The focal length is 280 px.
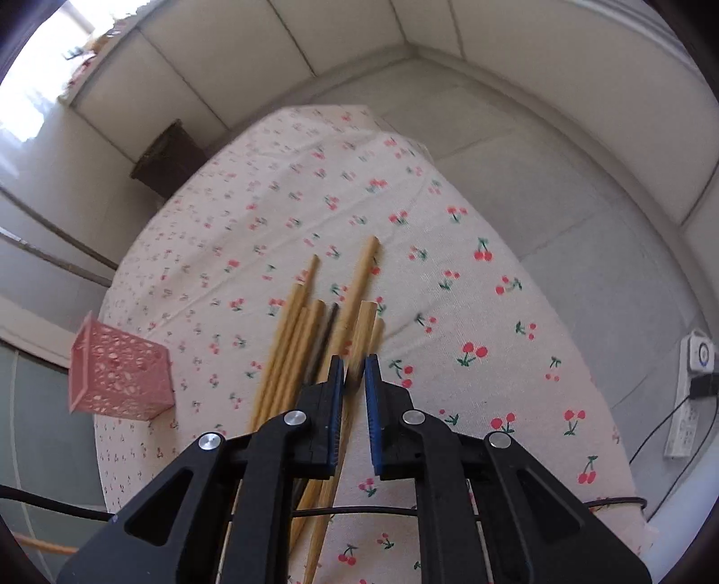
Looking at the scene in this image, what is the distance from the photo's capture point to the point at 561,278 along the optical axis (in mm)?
363

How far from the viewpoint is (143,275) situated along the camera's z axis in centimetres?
32.0

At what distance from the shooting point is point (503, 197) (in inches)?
17.85

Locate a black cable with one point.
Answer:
[360,510]

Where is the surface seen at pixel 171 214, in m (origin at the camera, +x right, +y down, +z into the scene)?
(-0.286, -0.130, 0.352)

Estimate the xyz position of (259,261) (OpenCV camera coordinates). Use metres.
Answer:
(-0.084, -0.032, 0.233)

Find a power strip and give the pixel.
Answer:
(687, 404)

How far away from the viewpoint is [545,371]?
4.81 inches

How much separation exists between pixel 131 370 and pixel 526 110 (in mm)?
946

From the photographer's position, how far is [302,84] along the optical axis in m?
0.833

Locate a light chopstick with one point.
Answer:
[365, 324]

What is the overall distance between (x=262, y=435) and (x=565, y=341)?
0.518ft

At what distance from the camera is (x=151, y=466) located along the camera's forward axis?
19.7 cm

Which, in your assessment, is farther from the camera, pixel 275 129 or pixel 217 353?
pixel 275 129

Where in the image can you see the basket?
(119, 375)

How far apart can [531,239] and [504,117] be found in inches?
15.62

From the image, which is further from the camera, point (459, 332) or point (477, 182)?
point (477, 182)

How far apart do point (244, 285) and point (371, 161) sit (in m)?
0.161

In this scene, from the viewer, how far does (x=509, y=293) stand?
14.7cm

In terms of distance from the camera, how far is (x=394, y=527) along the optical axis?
118mm

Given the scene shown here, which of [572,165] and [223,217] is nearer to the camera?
[223,217]
